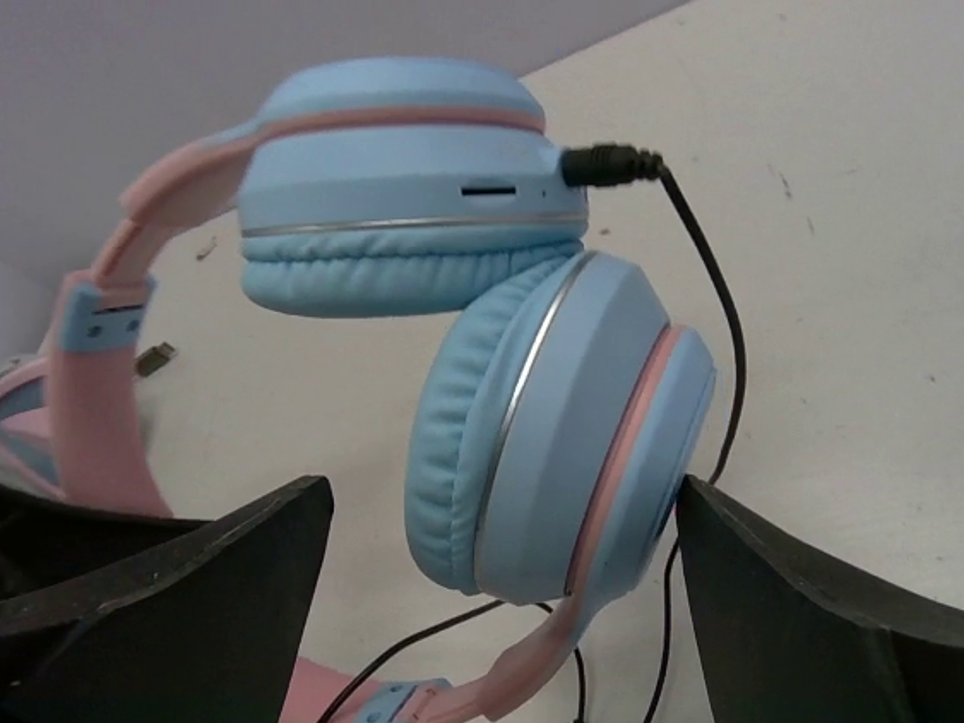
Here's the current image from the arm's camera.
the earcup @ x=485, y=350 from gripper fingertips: 33 millimetres.
